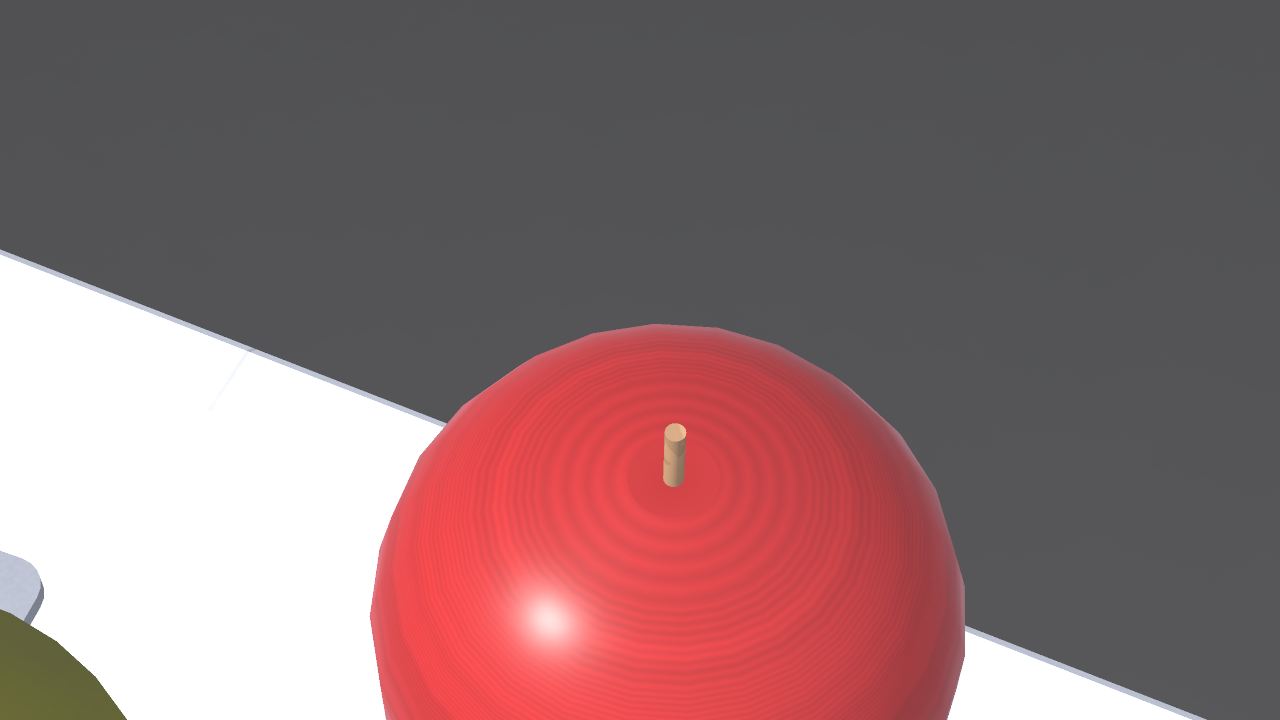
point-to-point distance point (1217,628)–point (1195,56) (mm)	345
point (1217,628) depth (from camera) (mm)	1154
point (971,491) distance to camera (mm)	1193
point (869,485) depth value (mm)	306
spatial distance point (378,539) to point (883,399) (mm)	860
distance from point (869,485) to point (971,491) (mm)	897
